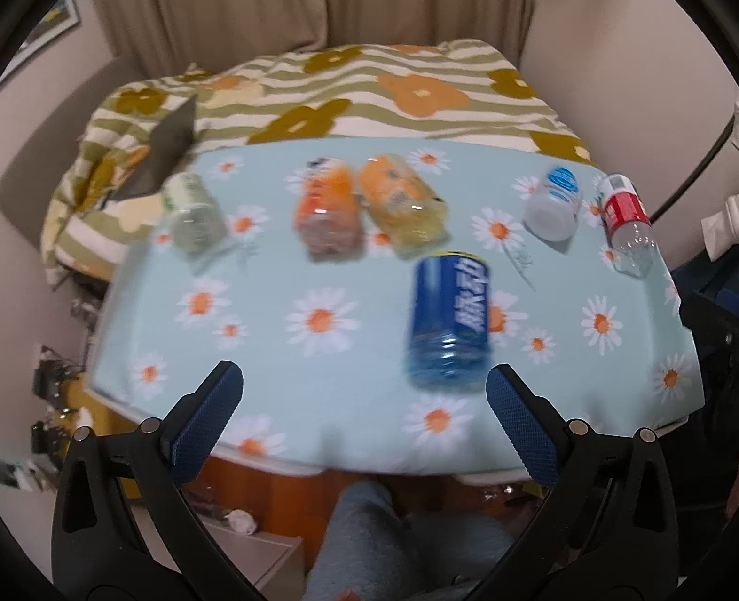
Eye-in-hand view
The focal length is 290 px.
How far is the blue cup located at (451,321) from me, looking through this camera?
The blue cup located at (451,321) sits 7.3 inches from the camera.
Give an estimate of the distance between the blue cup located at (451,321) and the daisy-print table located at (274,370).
A straight line from the blue cup located at (451,321) to the daisy-print table located at (274,370) would be 6.0 inches long.
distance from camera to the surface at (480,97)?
The camera is separated from the surface at (480,97) by 28.0 inches.
